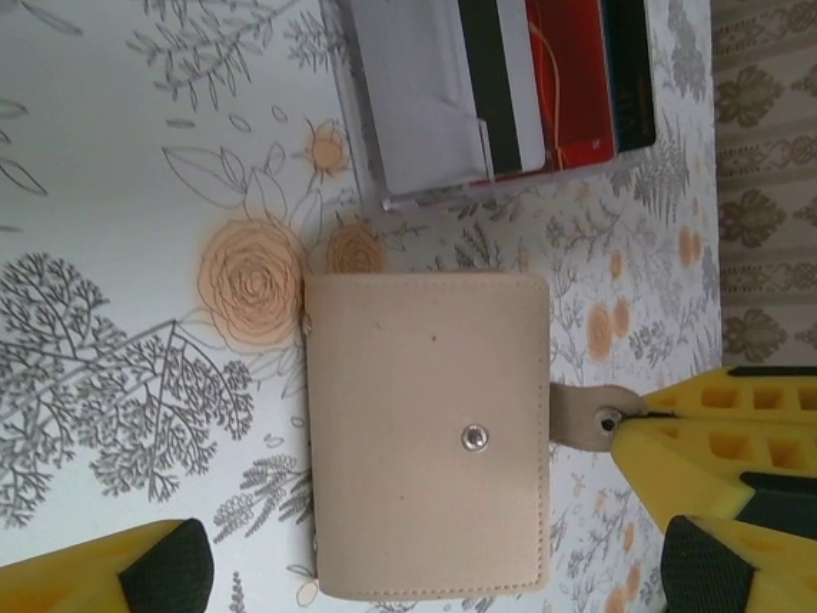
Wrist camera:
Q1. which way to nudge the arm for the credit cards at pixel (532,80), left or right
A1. Right.

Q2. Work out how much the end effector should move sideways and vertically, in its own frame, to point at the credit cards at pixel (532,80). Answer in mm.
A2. Right by 36 mm and up by 68 mm.

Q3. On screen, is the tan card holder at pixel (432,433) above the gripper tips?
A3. Yes.

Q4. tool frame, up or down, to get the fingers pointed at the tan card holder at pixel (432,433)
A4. Down.

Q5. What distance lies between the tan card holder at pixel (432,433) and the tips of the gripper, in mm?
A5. 82 mm.

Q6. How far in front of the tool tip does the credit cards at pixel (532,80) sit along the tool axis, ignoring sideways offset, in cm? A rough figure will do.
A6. 15 cm.

